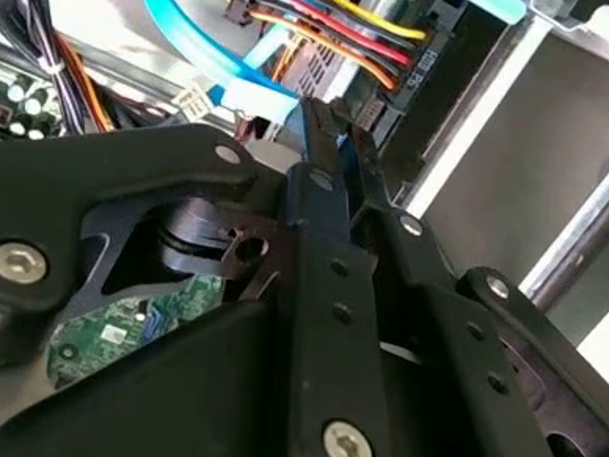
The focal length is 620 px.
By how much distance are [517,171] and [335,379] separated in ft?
0.659

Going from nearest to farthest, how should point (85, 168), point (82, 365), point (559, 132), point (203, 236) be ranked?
point (85, 168) < point (203, 236) < point (559, 132) < point (82, 365)

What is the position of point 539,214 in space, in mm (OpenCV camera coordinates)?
(86, -5, 230)

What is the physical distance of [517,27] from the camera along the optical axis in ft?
0.547

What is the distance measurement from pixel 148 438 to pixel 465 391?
4.1 cm

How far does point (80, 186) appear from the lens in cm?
8.5

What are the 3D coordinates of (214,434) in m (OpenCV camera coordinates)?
(-0.010, 0.022, 0.068)

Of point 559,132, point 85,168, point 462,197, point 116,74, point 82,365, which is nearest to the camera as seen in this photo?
point 85,168

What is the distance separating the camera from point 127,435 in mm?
63

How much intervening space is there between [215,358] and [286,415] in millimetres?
15

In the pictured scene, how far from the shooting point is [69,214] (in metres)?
0.079

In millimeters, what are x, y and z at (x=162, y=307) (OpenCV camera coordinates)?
(-82, 45, 358)

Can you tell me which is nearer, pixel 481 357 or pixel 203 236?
pixel 481 357

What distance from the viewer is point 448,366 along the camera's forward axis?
0.285ft

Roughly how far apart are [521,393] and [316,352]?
3.2cm

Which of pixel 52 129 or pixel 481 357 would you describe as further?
pixel 52 129

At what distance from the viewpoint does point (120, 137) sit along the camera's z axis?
3.91 inches

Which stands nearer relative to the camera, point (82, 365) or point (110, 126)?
point (110, 126)

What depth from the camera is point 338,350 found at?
0.254 ft

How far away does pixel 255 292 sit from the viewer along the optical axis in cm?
10.3

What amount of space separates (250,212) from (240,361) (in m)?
0.038

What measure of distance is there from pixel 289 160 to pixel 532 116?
0.160 m

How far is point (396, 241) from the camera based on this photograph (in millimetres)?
119
